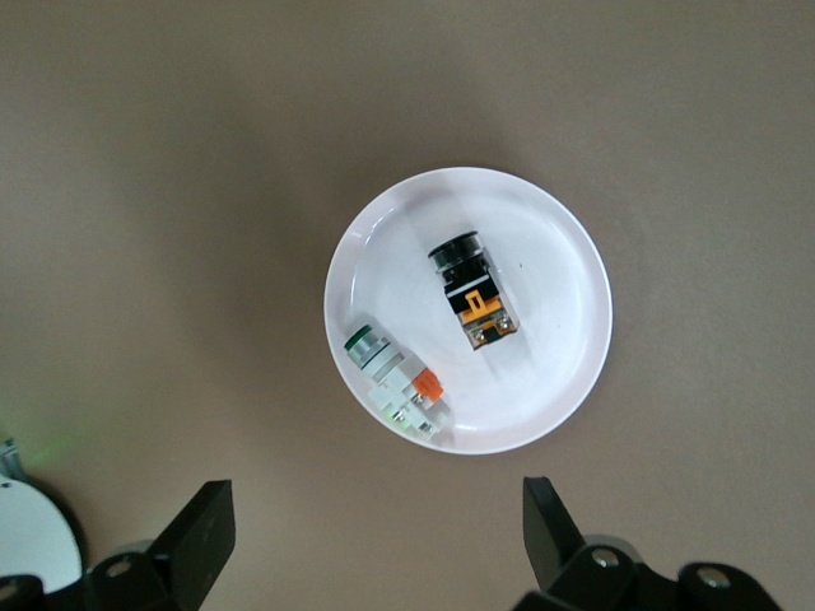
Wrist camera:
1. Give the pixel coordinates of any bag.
I don't see any bag in this image.
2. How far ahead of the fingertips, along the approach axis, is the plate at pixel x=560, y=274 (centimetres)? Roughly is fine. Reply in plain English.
Counting only the direction the gripper points, the plate at pixel x=560, y=274 is ahead of the jaw tips by 15 centimetres.
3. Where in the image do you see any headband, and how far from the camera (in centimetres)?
I don't see any headband in this image.
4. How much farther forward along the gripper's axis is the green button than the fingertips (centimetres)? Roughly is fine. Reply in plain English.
Projected onto the approach axis, the distance from the fingertips to the green button comes to 15 centimetres.
